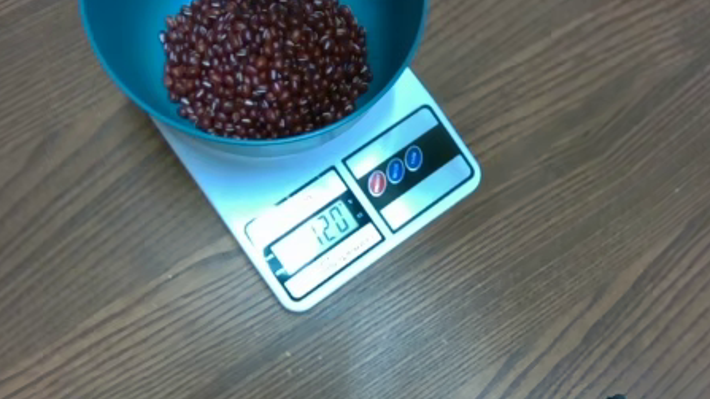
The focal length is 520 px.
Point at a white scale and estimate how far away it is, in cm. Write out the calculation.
Pixel: (321, 207)
Edge pixels: (225, 222), (421, 86)
Apparent size = sqrt((421 - 225)^2 + (222 - 86)^2) = 239 px
Actual size ≈ 15.0 cm
Distance from the camera = focal length * actual size / apparent size = 520 * 15.0 / 239 = 32.6 cm
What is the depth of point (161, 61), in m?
0.295
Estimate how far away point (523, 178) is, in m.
0.348
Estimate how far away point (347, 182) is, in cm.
31.8
